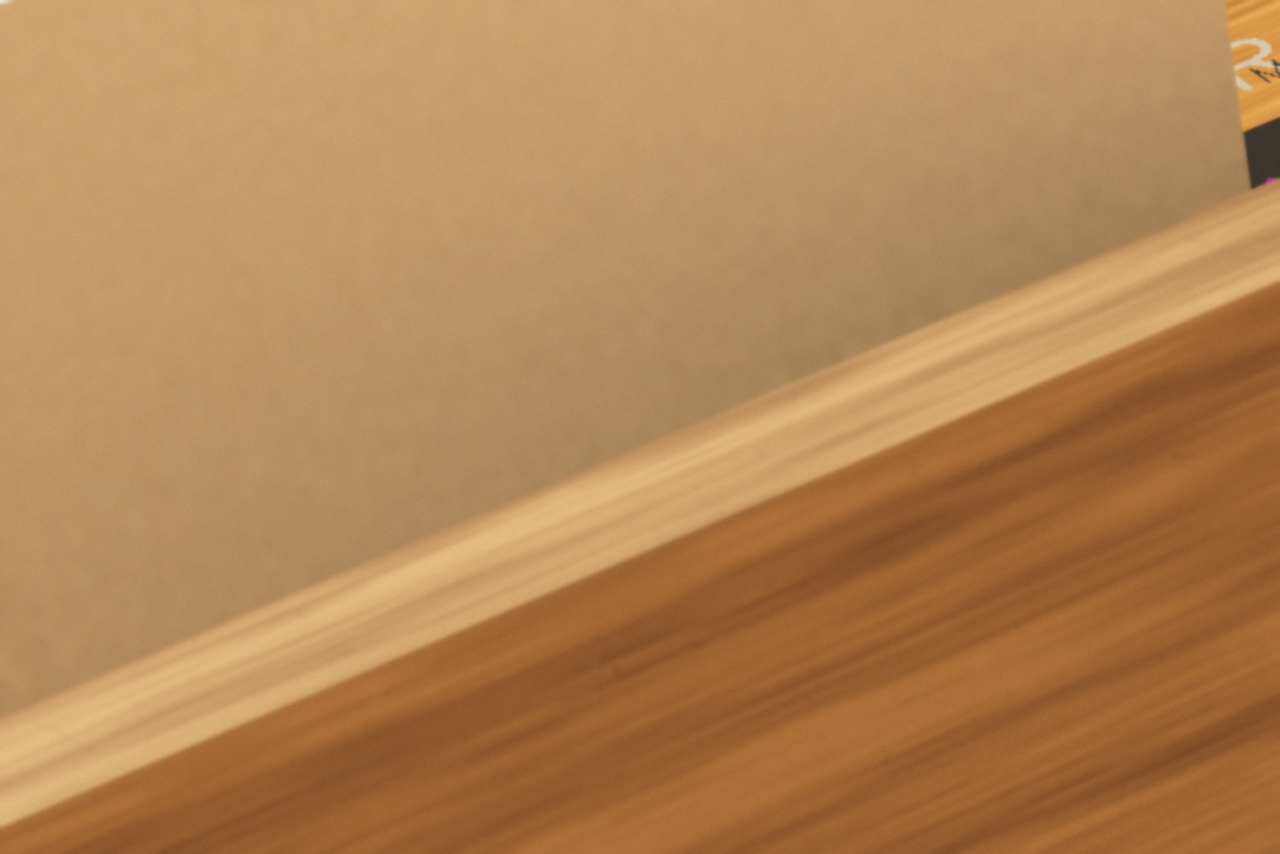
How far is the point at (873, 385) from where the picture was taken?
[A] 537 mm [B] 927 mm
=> [A] 537 mm
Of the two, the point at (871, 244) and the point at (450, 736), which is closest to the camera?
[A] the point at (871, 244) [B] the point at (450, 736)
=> [B] the point at (450, 736)
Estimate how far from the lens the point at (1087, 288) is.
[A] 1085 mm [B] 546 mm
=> [B] 546 mm
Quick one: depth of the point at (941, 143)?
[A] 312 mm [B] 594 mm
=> [B] 594 mm
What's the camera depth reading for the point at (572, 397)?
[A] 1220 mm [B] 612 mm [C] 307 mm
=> [B] 612 mm
